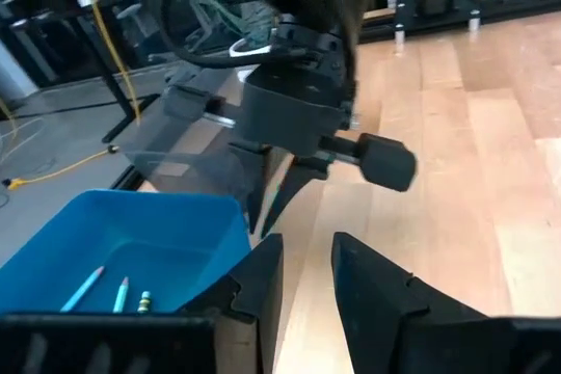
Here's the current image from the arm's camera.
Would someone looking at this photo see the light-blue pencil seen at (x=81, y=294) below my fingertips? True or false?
true
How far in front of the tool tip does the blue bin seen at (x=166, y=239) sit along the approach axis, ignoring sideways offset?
about 18.9 centimetres
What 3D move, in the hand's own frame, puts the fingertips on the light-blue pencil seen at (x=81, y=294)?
left 19.2 centimetres, down 13.8 centimetres, forward 15.7 centimetres
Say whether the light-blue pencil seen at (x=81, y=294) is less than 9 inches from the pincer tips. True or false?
false
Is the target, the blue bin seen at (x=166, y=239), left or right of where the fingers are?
left
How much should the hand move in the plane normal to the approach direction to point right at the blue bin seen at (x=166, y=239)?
left 11.9 centimetres, down 9.8 centimetres
